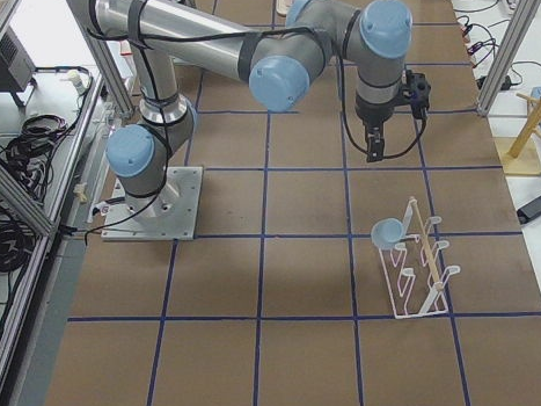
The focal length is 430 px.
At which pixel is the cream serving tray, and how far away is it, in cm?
(283, 7), 170.4 cm
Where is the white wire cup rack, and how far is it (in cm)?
(416, 281), 111.1 cm
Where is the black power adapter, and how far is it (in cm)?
(540, 204), 129.5 cm
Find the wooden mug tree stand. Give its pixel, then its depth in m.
(523, 152), 1.400 m
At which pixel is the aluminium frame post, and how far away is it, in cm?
(514, 41), 118.2 cm
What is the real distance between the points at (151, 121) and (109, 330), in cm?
52.5
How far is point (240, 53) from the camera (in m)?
0.608
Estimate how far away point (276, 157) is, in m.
1.315
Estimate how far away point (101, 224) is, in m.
1.198
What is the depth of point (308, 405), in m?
0.959
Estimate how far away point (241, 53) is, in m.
0.608
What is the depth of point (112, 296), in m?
1.090
